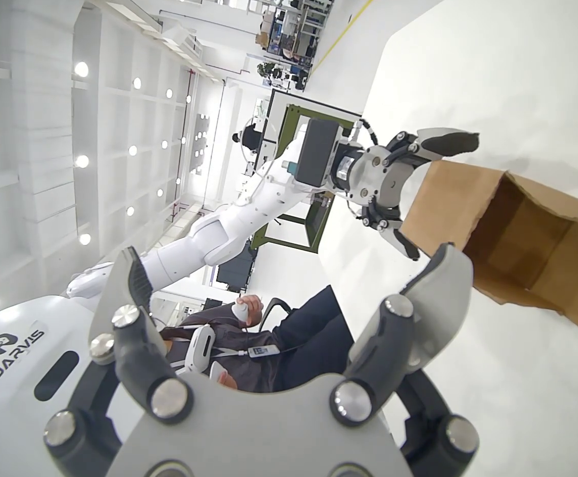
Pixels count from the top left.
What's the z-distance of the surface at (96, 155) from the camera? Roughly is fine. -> approx. 4.17 meters
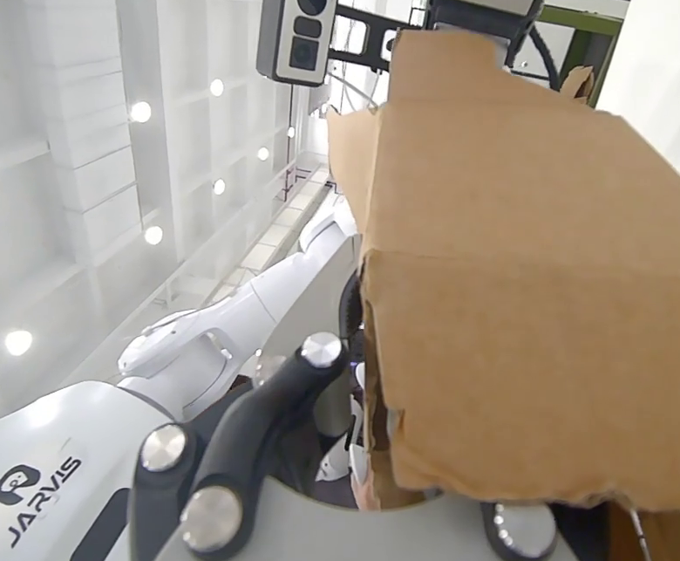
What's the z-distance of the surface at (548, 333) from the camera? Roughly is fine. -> approx. 0.06 meters
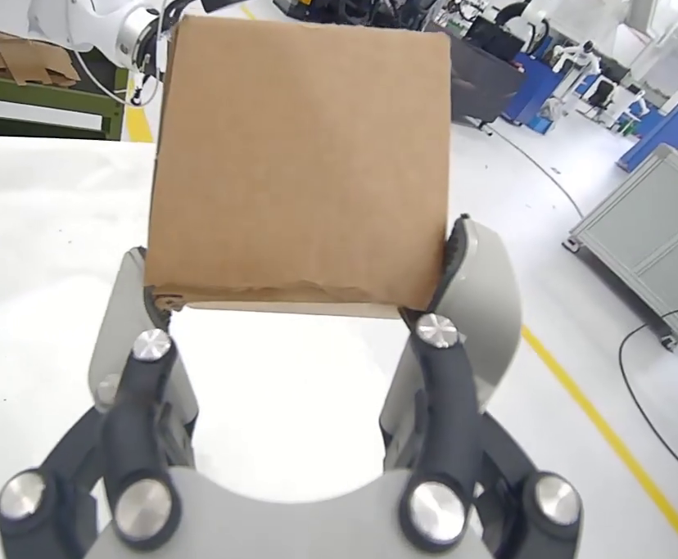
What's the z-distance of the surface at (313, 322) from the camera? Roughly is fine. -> approx. 0.54 meters
